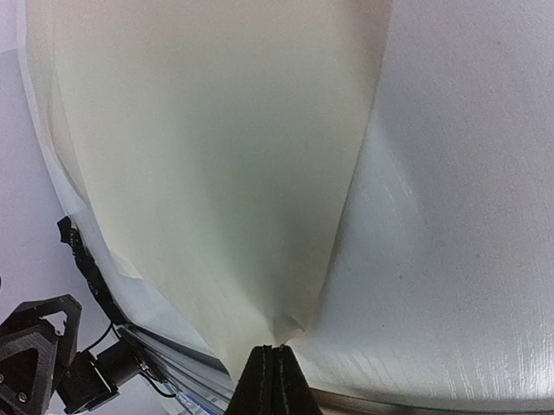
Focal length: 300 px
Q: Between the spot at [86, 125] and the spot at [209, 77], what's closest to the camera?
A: spot at [209, 77]
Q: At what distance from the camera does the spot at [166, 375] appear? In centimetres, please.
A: 34.2
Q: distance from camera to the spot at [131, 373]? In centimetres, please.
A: 38.4
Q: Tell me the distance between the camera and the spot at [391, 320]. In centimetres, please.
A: 6.1
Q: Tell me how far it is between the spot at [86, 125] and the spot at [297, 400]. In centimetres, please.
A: 19.4
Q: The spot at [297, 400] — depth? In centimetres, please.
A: 6.4
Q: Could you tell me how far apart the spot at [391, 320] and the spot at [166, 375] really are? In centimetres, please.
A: 38.3
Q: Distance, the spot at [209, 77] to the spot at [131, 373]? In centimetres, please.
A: 47.6
